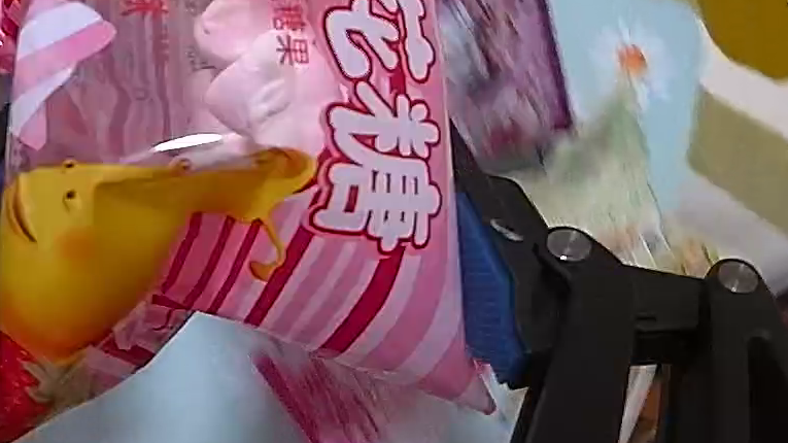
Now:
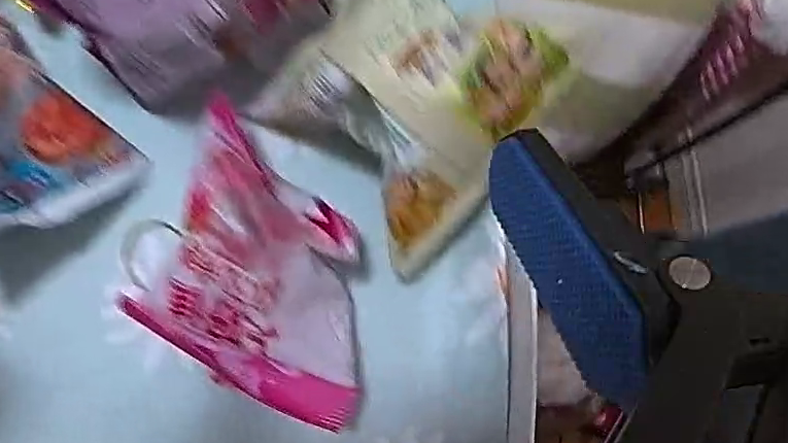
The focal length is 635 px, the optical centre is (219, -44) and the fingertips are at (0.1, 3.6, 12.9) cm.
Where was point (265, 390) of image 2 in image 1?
out of view
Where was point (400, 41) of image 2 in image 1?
[609, 222]
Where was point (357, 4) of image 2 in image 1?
[580, 170]
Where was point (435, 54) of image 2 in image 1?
[631, 253]
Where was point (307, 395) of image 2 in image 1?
out of view
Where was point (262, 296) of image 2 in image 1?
[391, 400]
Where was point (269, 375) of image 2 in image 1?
out of view
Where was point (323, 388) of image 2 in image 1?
out of view
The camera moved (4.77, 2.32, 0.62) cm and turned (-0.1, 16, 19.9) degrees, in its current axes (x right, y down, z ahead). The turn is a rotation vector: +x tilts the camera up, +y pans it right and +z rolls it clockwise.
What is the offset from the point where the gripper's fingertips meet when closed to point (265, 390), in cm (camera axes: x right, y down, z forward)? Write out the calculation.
Match in image 1: out of view, so can't triangulate
Estimated depth ≈ 18.4 cm
Right of the camera ≈ 1.6 cm
Down from the camera ≈ 15.3 cm
Offset = (right, down, depth) − fingertips = (1.6, 15.3, 18.4) − (0.1, 3.6, 12.9) = (1.5, 11.7, 5.5) cm
Between the fingers? no
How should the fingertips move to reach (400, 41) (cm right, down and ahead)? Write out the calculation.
Match in image 1: (609, 222)
Lens distortion: too large to triangulate
Estimated depth ≈ 20.9 cm
Right of the camera ≈ 6.2 cm
Down from the camera ≈ 2.9 cm
Offset = (right, down, depth) − fingertips = (6.2, 2.9, 20.9) − (0.1, 3.6, 12.9) = (6.1, -0.7, 8.0) cm
Between the fingers? no
